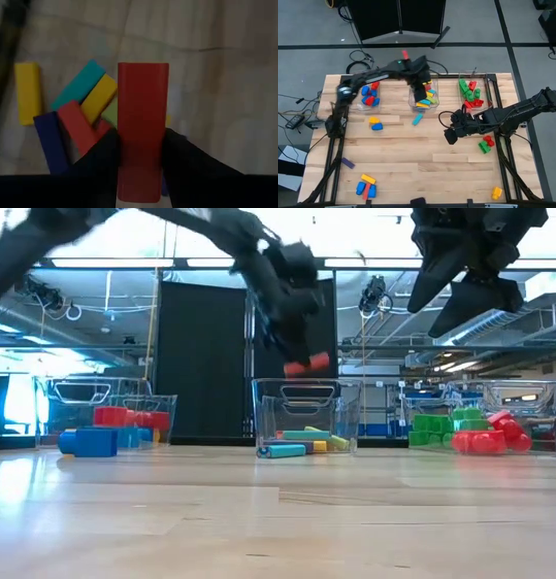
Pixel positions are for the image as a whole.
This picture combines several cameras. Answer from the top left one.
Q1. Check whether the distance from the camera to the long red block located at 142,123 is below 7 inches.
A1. yes

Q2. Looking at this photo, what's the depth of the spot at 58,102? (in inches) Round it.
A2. 8

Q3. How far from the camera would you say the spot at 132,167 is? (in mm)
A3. 90

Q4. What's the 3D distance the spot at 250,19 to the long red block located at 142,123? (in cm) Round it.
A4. 28

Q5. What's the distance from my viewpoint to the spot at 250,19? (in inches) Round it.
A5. 11

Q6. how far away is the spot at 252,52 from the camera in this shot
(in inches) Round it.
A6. 11

